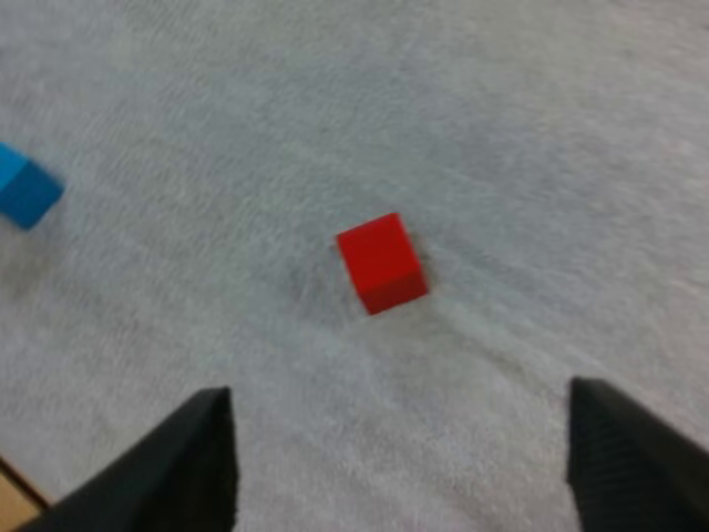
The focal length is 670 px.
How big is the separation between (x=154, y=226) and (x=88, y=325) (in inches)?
3.01

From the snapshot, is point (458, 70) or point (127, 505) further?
point (458, 70)

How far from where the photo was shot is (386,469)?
36.6 centimetres

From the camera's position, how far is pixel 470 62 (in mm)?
460

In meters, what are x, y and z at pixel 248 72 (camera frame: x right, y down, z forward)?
(-0.083, -0.148, 0.493)

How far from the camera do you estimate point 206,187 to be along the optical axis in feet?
1.504

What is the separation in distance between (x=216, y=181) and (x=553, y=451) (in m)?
0.274

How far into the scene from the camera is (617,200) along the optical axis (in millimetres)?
403

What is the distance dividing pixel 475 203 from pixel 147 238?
216mm

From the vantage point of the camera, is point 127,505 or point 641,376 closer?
point 127,505

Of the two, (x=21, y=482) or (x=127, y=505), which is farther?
(x=21, y=482)

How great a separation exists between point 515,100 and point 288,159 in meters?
0.155

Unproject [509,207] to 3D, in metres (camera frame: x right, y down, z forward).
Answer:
(0.090, -0.042, 0.413)

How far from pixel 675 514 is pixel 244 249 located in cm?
37.5

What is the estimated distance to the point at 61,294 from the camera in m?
0.441

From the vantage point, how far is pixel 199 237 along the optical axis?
1.457 ft

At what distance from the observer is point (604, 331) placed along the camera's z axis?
375 mm

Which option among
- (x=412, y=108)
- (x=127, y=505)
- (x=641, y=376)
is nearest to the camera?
(x=127, y=505)

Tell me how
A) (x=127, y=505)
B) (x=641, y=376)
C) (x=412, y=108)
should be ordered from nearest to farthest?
(x=127, y=505)
(x=641, y=376)
(x=412, y=108)

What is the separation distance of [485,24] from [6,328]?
0.379 meters

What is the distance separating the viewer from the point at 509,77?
0.450 m

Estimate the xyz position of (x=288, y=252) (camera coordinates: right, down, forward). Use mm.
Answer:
(-47, -15, 428)

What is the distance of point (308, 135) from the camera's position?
1.511 ft
